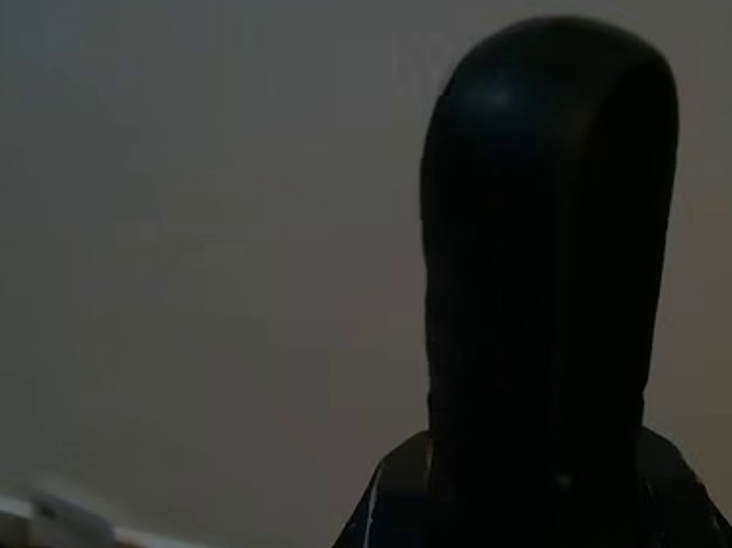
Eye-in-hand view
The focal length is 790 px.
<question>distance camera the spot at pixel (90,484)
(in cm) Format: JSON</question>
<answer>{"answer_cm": 77.0}</answer>
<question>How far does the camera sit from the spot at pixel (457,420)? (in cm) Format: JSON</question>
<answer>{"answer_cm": 7.0}</answer>
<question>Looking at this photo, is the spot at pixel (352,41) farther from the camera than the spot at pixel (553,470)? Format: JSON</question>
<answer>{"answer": true}</answer>
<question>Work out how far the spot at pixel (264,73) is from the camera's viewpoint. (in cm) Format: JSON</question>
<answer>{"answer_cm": 47.6}</answer>
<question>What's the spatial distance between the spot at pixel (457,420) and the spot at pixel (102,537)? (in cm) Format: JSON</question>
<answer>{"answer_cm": 80.1}</answer>
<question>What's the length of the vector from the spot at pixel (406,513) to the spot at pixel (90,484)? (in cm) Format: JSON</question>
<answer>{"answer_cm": 76.3}</answer>
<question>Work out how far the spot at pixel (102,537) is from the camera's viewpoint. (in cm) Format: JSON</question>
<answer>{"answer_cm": 78.7}</answer>
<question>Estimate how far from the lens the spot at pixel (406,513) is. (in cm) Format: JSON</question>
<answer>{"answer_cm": 7.5}</answer>
